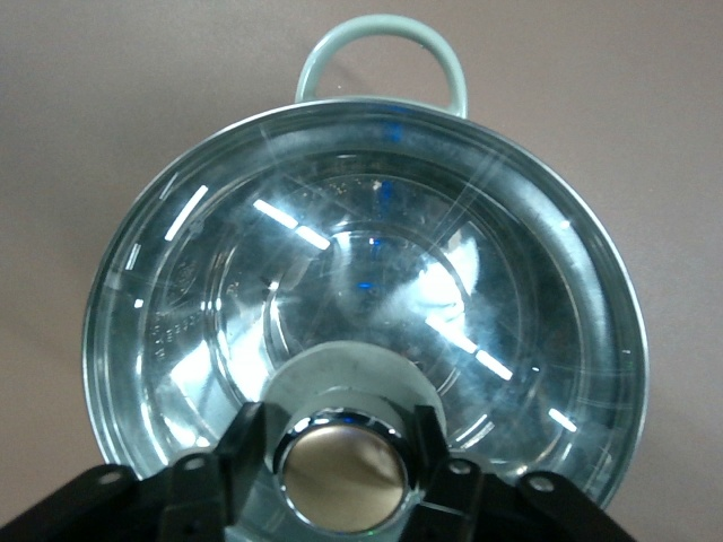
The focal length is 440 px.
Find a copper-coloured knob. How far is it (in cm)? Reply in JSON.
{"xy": [338, 480], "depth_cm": 13.5}
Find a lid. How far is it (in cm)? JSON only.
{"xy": [373, 271], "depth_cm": 24.4}
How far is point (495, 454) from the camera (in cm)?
22.8
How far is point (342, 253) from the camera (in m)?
0.242
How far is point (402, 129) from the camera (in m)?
0.173
